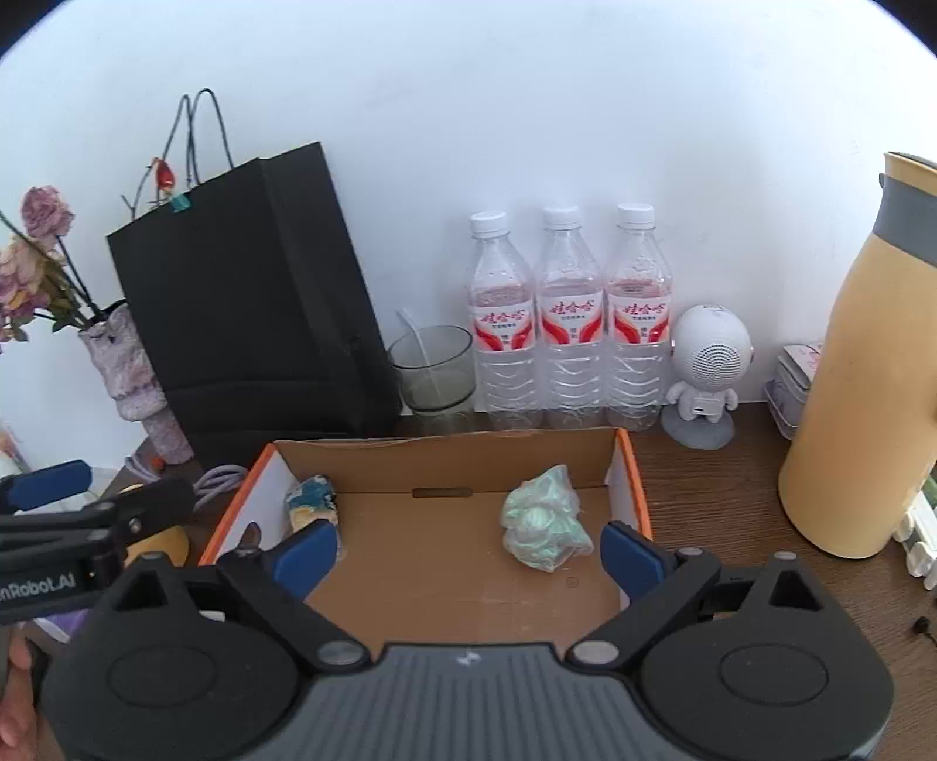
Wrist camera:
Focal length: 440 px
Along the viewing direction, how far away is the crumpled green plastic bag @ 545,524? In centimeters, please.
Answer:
~30.9 centimeters
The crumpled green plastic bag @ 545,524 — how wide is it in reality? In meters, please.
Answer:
~0.063 meters
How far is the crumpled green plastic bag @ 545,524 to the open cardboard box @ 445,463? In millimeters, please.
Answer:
~114 millimeters
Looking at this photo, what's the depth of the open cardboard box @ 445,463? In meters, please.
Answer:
~0.385 meters
